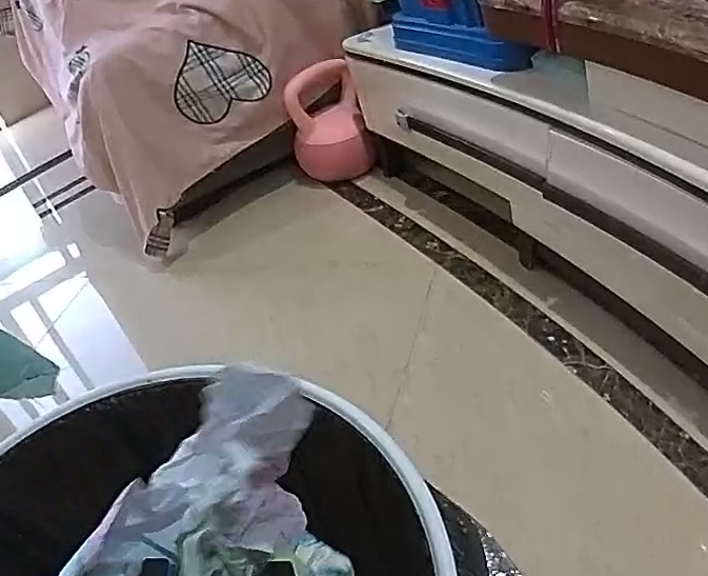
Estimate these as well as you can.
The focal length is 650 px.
Query: distance camera the surface at (404, 264)
Reply in plain English.
Result: Relative to the camera, the surface at (404, 264) sits at a depth of 1150 millimeters.
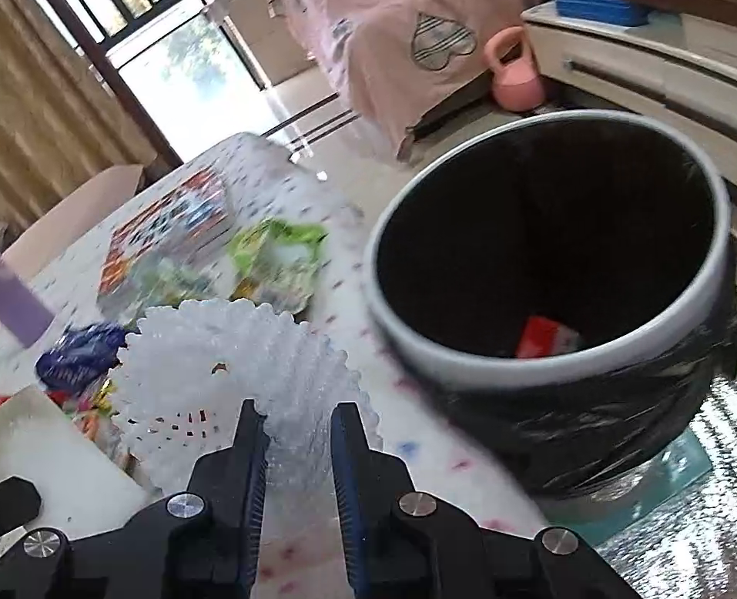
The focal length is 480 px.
Query: distance camera the surface at (202, 32)
Reply in plain English.
Result: Relative to the camera, the surface at (202, 32) sits at a depth of 3098 millimeters.
